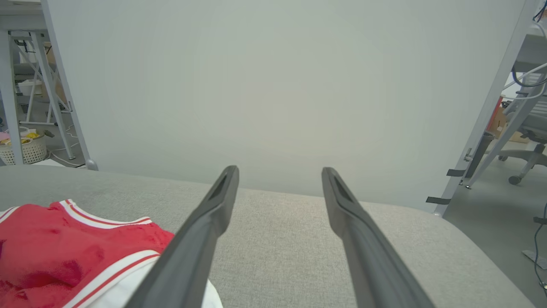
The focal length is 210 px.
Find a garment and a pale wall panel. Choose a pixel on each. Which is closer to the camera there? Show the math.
Garment: at (64, 252), depth: about 18.7 cm
Pale wall panel: at (273, 86), depth: about 53.1 cm
Depths: 18.7 < 53.1
Closer: garment
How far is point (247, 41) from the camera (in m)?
0.498
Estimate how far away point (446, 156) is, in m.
0.532
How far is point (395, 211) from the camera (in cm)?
41.2
